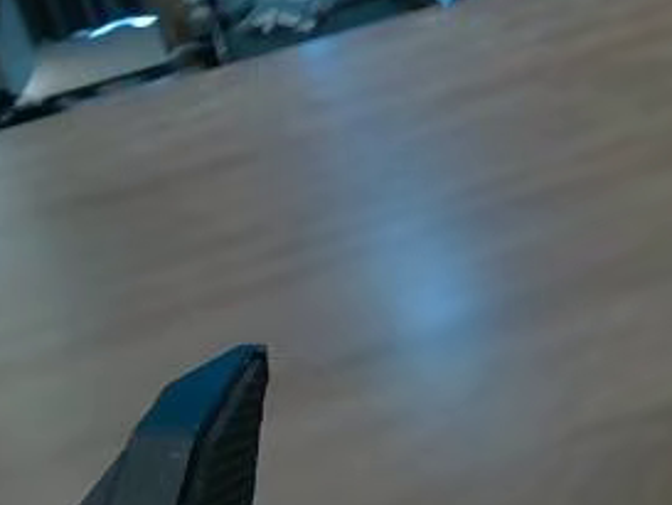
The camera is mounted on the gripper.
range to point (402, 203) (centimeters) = 48.1
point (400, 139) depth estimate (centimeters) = 56.5
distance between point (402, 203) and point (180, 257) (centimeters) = 11.0
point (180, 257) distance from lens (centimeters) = 49.1
